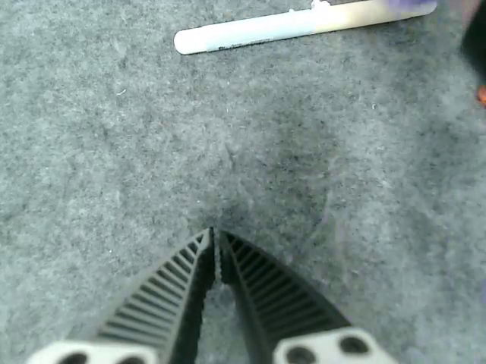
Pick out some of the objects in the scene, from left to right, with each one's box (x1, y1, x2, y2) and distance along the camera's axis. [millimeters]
- black plastic object: [82, 229, 215, 364]; 84 mm
- white marker pen: [174, 0, 437, 55]; 178 mm
- black plastic object: [219, 231, 351, 364]; 87 mm
- orange object: [478, 85, 486, 107]; 177 mm

